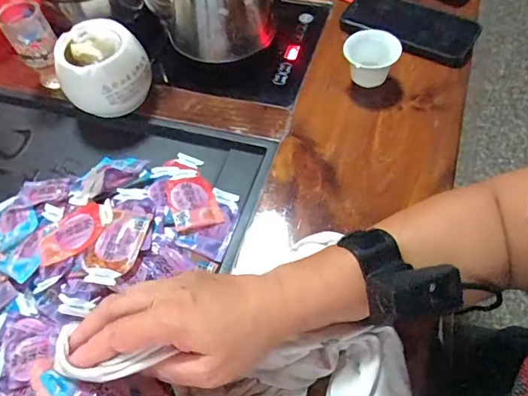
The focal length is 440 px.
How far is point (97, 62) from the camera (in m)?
0.454
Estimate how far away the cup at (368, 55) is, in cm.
49.8
